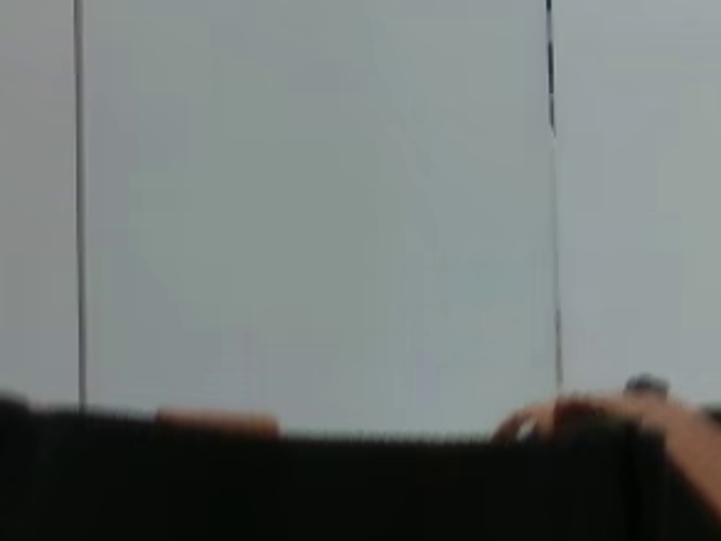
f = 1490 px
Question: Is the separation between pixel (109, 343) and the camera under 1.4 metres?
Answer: yep

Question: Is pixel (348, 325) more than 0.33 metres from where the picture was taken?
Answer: yep

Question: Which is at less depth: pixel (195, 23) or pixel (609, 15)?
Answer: pixel (195, 23)

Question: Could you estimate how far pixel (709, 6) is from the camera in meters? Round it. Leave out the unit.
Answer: 0.89

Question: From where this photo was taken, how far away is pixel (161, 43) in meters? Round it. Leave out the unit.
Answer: 0.64

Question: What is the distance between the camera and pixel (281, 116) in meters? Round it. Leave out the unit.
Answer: 0.71

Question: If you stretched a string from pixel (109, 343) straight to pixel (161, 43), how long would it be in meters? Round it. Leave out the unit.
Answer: 0.13

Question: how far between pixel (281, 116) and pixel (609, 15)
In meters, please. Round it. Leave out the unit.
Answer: 0.28

